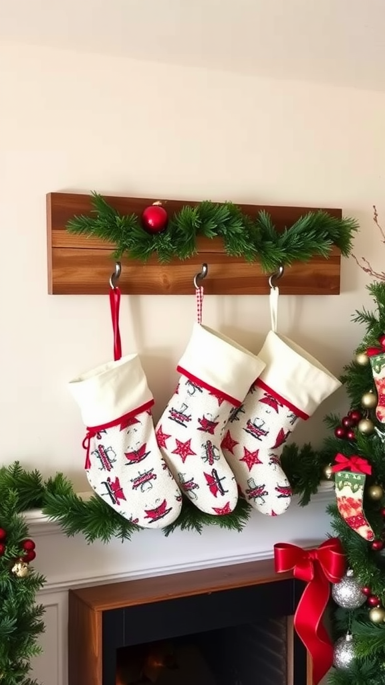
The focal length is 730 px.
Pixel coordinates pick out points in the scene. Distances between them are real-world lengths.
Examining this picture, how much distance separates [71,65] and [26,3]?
0.68 feet

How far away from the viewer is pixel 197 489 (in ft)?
4.75

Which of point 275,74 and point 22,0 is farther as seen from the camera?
point 275,74

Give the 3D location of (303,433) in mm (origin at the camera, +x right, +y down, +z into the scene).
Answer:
(261, 215, 1725)

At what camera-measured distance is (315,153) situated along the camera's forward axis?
5.58ft

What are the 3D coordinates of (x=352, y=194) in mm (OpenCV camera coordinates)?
(383, -354, 1752)

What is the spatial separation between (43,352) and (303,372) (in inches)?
20.8

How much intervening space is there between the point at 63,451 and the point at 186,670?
2.33 feet

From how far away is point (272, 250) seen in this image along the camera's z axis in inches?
61.2

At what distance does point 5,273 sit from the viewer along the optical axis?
4.60 feet

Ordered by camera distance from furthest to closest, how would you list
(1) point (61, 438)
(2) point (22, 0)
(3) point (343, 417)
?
(3) point (343, 417)
(1) point (61, 438)
(2) point (22, 0)

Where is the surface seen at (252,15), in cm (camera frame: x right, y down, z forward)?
(11, -59, 131)

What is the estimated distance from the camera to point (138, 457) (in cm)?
141

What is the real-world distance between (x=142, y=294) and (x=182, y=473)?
37 centimetres

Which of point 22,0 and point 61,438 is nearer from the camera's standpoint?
point 22,0

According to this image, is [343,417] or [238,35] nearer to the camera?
[238,35]

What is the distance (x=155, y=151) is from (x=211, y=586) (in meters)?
0.91

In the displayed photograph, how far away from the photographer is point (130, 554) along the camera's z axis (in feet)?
5.01

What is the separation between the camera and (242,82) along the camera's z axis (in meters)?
1.61

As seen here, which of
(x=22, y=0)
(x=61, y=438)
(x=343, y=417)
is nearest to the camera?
(x=22, y=0)

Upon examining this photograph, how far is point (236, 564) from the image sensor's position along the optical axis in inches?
64.8

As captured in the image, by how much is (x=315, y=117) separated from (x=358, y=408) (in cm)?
68

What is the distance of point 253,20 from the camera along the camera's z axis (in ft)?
4.39
